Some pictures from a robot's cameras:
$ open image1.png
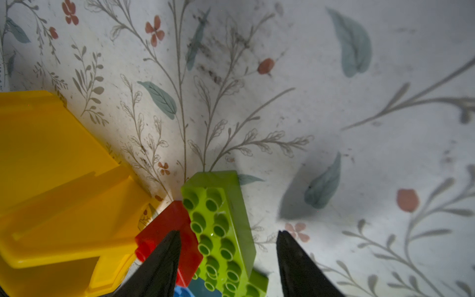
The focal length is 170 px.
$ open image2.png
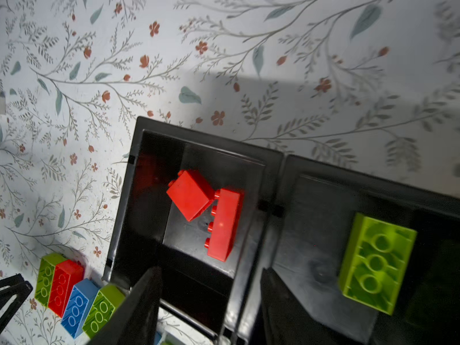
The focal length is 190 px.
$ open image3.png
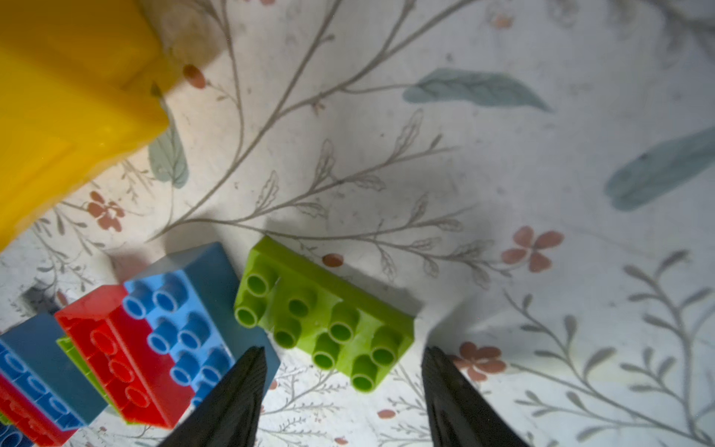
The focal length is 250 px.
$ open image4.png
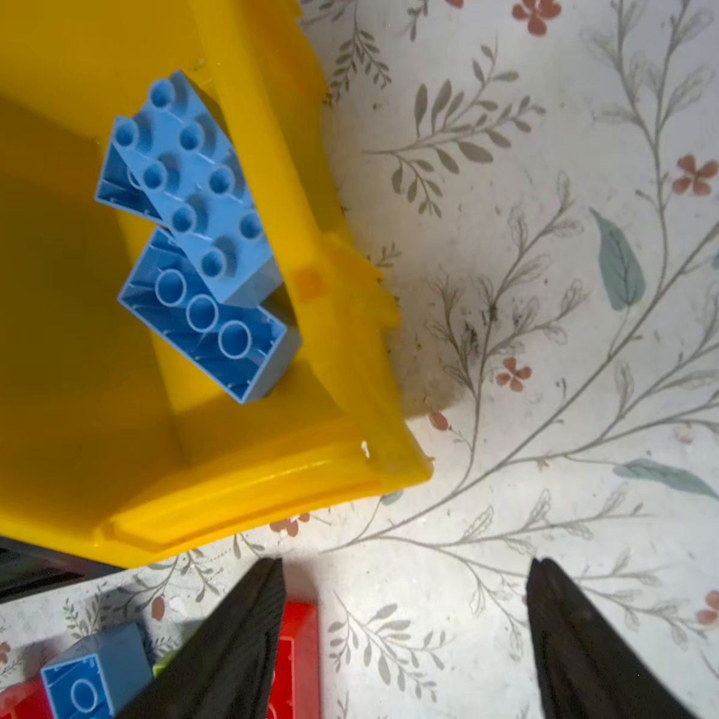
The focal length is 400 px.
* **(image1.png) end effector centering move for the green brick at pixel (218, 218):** Left by 0.8 cm and up by 0.9 cm.
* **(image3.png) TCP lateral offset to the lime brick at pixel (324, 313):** Left by 0.9 cm.
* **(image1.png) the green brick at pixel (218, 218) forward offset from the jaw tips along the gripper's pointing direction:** 0.6 cm.
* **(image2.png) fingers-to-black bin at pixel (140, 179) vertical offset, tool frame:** Up by 0.4 cm.
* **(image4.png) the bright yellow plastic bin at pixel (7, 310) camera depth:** 12.8 cm.
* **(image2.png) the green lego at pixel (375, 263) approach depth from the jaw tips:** 4.5 cm.
